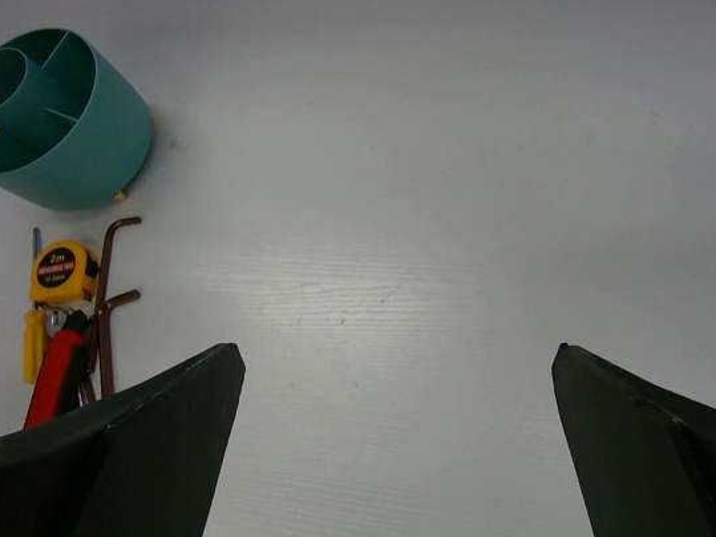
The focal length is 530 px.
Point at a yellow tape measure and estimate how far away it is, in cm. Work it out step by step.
Position in the image: (61, 271)
Endpoints: (32, 272), (97, 272)
Span in pixels = 97 - 32 = 65 px
Physical span ≈ 5.8 cm
Distance from the camera = focal length · physical span / span in pixels = 530 · 5.8 / 65 = 47.3 cm
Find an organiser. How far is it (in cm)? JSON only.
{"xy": [60, 117], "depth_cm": 43.4}
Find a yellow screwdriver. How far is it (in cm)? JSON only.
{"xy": [33, 344], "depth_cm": 45.5}
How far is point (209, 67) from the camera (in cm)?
53.6
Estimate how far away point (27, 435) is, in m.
0.083
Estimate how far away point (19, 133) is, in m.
0.435
